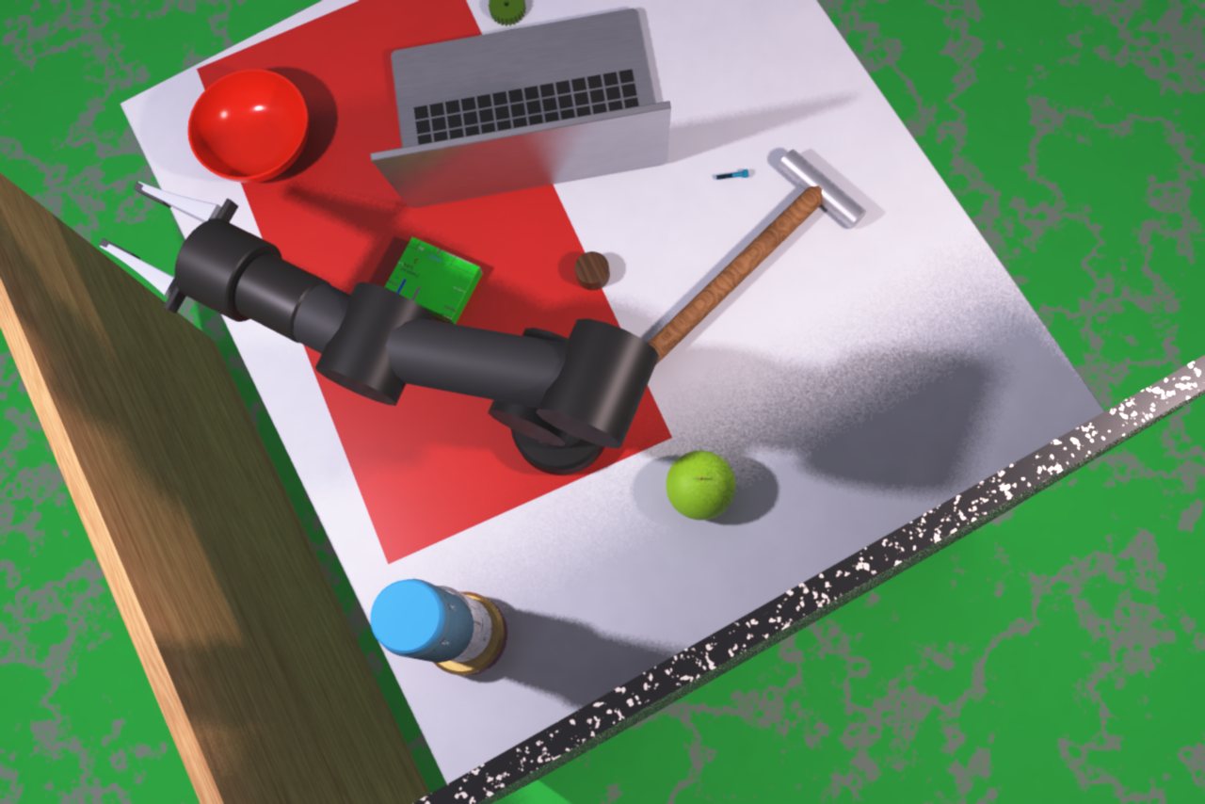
Operator: Is the separation between the bowl at pixel <249, 126> and the camera under 3.3 metres?
Robot: Yes
Operator: Judge whether the cylinder at pixel <592, 270> lies more than 2 metres away from the camera.
Robot: No
Operator: Any idea how far the hammer at pixel <763, 246> is from the cylinder at pixel <592, 270>? No need to be exact. Answer in a sentence.
Robot: The hammer at pixel <763, 246> and the cylinder at pixel <592, 270> are 0.2 metres apart.
